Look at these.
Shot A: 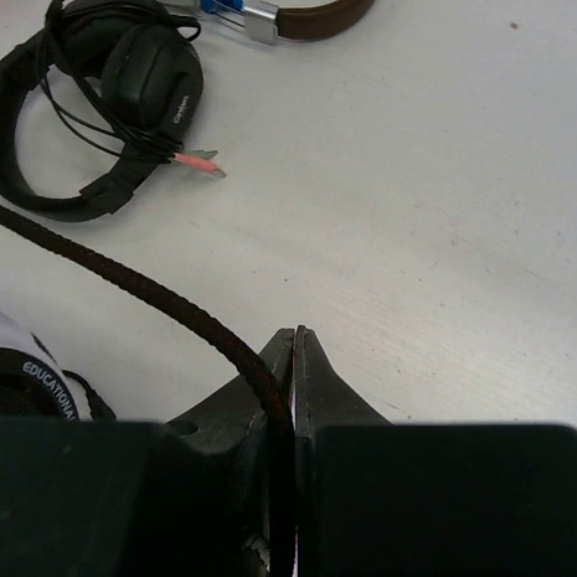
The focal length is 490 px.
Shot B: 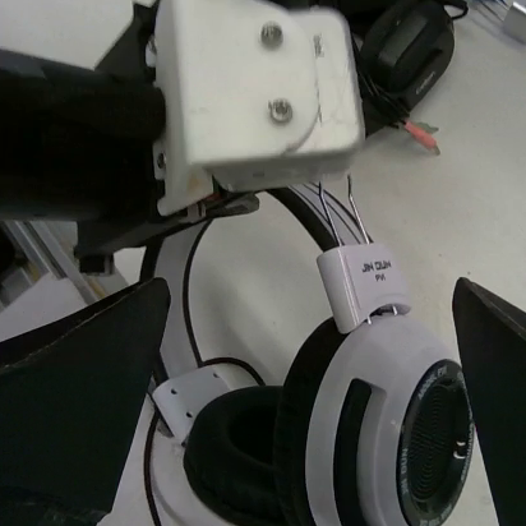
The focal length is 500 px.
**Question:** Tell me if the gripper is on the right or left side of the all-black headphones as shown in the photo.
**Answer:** Left

